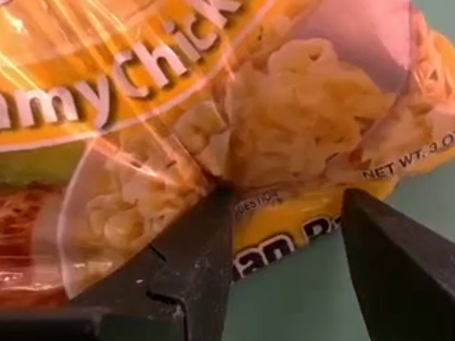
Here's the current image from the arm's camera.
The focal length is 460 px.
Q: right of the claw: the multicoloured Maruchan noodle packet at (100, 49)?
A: no
